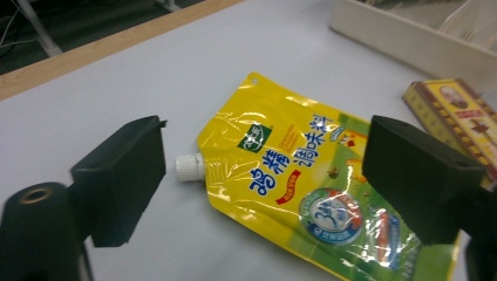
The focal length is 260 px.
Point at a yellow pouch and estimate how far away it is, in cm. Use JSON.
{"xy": [311, 193], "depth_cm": 18.8}
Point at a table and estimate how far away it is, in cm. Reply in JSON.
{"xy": [117, 88], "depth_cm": 26.8}
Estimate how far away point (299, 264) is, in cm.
17.2
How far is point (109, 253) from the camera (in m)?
0.169
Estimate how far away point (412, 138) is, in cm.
8.0
